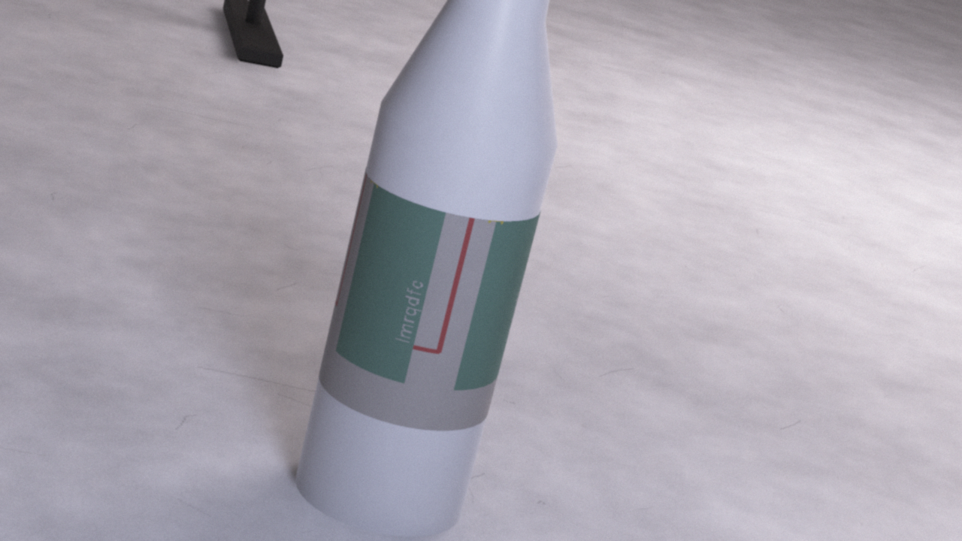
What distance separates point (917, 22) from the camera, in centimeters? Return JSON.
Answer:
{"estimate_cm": 234.3}
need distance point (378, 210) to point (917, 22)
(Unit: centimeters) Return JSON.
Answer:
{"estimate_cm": 188.4}
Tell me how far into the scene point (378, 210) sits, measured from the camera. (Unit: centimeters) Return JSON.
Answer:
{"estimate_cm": 58.3}
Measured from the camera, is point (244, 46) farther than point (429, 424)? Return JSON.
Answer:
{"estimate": true}
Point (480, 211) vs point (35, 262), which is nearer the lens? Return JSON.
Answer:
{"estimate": "point (480, 211)"}
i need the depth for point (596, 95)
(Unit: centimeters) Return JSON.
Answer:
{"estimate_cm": 139.7}
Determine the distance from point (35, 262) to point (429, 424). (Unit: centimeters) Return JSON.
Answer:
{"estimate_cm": 25.1}
